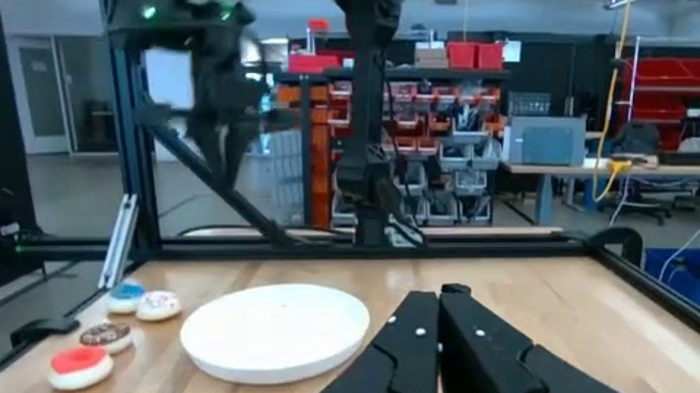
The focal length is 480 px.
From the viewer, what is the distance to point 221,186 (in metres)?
0.565

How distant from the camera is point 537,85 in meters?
3.800

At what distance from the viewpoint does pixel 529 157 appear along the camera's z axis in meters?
2.128

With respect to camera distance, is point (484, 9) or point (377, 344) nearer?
point (377, 344)

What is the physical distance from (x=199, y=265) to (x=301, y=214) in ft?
6.272

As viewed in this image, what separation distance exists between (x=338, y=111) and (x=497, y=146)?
85.8 cm

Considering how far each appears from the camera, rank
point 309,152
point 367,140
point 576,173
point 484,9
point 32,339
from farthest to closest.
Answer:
point 484,9, point 309,152, point 576,173, point 367,140, point 32,339

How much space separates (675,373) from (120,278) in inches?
27.06

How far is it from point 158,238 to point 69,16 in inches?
193.15

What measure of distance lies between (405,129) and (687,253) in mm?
1590

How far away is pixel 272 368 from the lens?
41.8cm

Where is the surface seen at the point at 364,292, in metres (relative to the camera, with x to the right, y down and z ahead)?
(0.020, 0.128, 0.624)

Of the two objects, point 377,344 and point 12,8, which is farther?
point 12,8

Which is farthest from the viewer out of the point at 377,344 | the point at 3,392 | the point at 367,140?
the point at 367,140

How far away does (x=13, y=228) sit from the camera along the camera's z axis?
0.799 metres

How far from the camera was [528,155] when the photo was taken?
6.983 feet

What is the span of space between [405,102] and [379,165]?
5.677 feet

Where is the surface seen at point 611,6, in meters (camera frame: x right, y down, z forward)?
(2.469, -1.794, 4.343)

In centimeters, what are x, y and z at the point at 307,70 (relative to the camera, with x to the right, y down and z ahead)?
(-22.1, -67.2, 260.6)

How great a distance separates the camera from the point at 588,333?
494mm

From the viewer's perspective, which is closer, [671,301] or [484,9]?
[671,301]

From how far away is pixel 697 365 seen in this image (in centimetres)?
42.6

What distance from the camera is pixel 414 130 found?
2396mm
